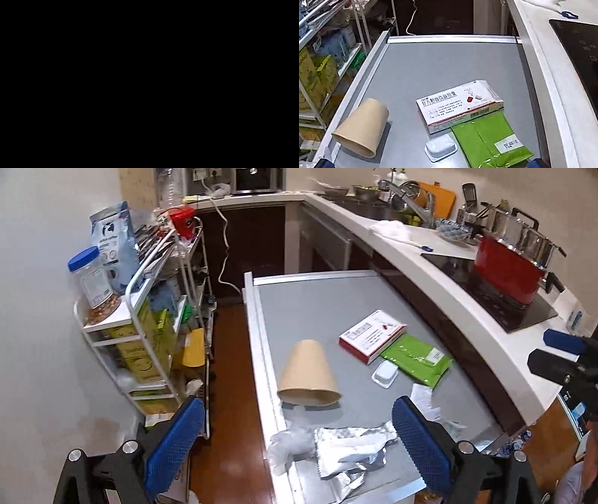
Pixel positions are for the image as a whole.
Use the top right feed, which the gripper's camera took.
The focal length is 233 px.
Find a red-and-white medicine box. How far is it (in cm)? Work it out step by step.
Location: (461, 105)
Endpoints: (422, 117), (495, 92)
Apparent span = sqrt((495 - 422)^2 + (117 - 92)^2) = 77 px
Actual span ≈ 14.1 cm
Distance from the camera = focal length * actual span / apparent span = 233 * 14.1 / 77 = 42.7 cm
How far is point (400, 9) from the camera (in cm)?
145.8
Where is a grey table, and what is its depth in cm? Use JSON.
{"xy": [443, 63], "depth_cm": 52.9}
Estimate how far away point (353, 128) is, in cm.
34.8
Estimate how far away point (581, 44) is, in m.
0.337
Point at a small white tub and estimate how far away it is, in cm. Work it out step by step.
Location: (440, 148)
Endpoints: (426, 155), (456, 140)
Apparent span = sqrt((456 - 426)^2 + (155 - 140)^2) = 34 px
Actual span ≈ 5.2 cm
Distance from the camera = focal length * actual span / apparent span = 233 * 5.2 / 34 = 35.6 cm
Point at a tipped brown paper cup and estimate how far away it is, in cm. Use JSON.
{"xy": [362, 128], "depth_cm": 34.9}
